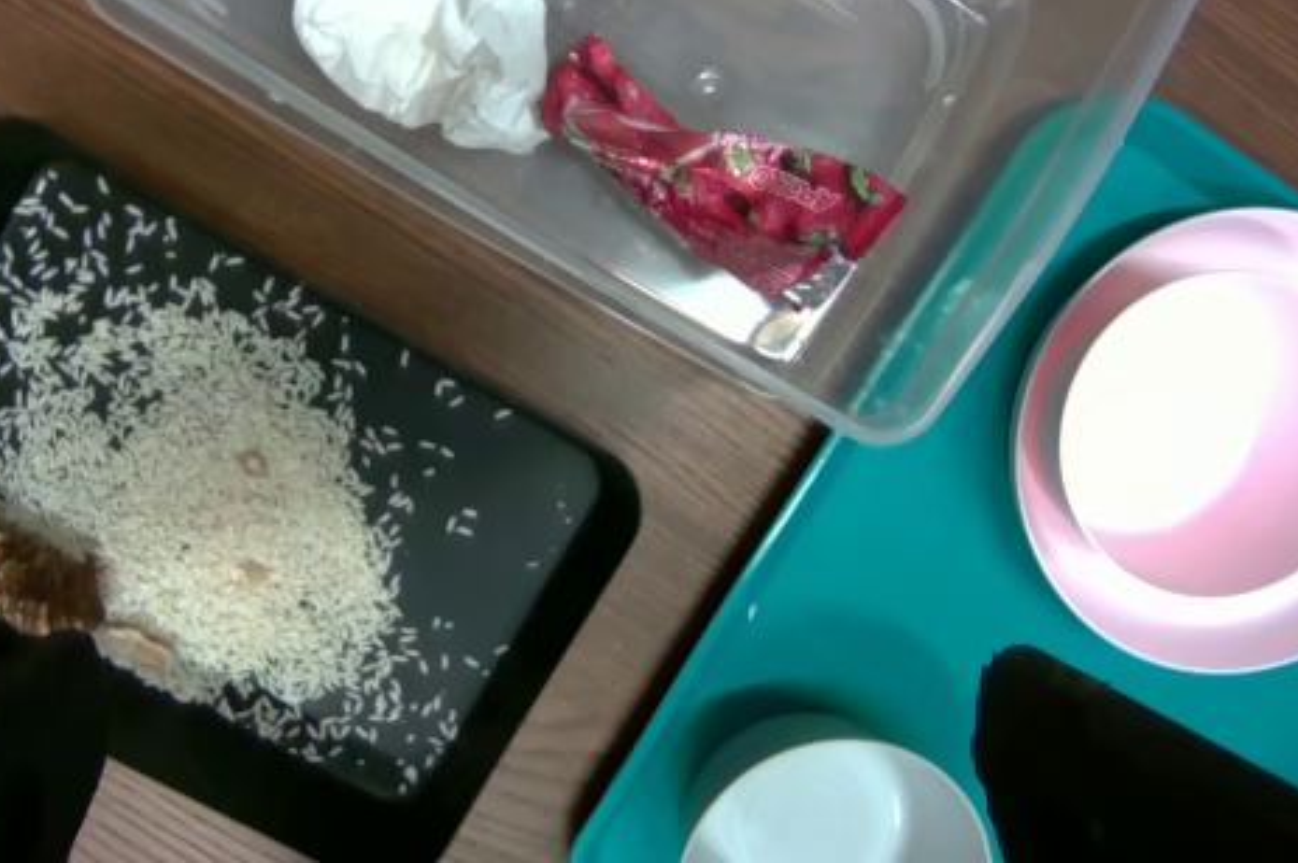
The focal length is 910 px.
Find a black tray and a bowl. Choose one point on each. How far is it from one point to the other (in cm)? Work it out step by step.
Black tray: pixel (517, 584), depth ≈ 36.5 cm
Bowl: pixel (814, 794), depth ≈ 37.4 cm
Difference in the image plane ≈ 15.2 cm
Depth difference = 37.4 - 36.5 = 0.9 cm
Total distance = √(difference in the image plane² + depth difference²) = √(15.2² + 0.9²) = 15.2 cm
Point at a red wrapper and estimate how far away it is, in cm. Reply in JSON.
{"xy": [772, 205], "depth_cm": 30.6}
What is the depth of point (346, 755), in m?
0.367
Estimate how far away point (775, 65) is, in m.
0.353
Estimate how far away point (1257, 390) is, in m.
0.358
